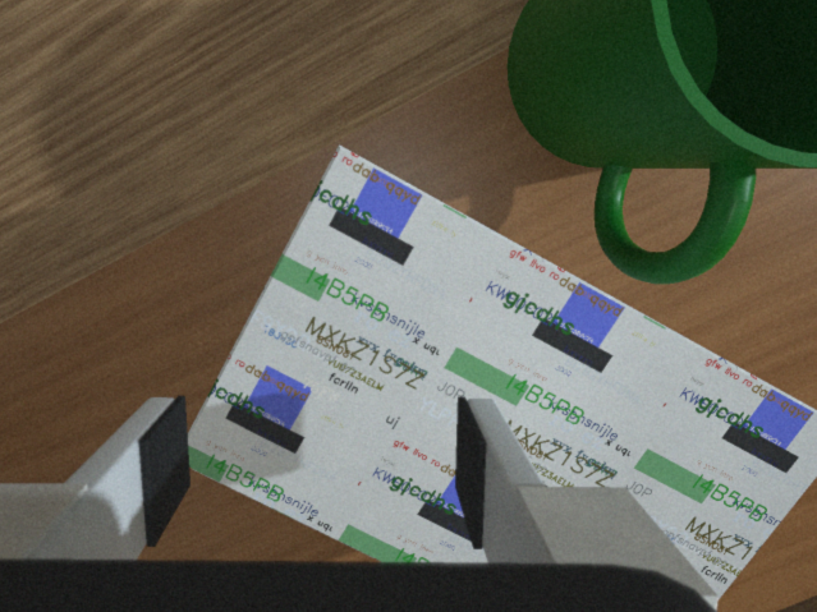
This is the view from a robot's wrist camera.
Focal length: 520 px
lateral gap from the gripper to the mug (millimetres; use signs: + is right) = +75
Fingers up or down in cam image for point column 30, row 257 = up
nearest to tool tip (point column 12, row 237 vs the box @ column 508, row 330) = box
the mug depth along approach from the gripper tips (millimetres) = 21
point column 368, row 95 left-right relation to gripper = right
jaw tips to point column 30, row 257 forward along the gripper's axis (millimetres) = 118
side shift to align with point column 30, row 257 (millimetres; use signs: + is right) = -140
